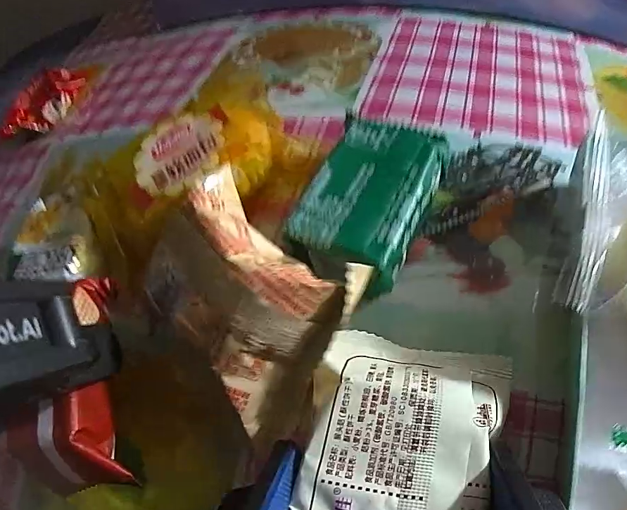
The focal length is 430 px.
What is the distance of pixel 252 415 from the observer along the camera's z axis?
0.376 feet

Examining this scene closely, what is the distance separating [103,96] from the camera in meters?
0.313

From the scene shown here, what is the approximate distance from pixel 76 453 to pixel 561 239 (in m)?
0.196

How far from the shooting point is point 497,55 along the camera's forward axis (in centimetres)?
23.2

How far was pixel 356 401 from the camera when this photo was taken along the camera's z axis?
4.17 inches

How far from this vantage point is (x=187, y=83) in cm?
28.1

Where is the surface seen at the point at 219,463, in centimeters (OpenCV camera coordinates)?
(-3.6, 7.3, 14.0)

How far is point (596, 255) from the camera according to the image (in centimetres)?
11.5

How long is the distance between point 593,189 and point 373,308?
0.302 ft

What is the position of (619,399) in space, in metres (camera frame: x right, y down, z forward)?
(0.105, 0.047, 0.115)

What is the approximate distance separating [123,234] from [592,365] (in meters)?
0.196

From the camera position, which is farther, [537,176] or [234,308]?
[537,176]

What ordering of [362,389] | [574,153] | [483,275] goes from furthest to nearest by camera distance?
[574,153], [483,275], [362,389]

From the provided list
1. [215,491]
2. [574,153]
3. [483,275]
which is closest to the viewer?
[215,491]

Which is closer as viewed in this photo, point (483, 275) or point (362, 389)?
point (362, 389)

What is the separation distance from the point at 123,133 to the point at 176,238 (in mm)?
166

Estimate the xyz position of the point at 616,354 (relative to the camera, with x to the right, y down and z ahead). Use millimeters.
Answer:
(108, 32, 124)

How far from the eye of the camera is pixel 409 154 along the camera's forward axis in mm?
165

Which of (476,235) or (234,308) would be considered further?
(476,235)

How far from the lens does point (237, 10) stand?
1.071ft

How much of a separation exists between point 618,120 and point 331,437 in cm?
22.0

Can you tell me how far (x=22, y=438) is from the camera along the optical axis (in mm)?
116

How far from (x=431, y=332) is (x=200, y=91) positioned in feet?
0.717
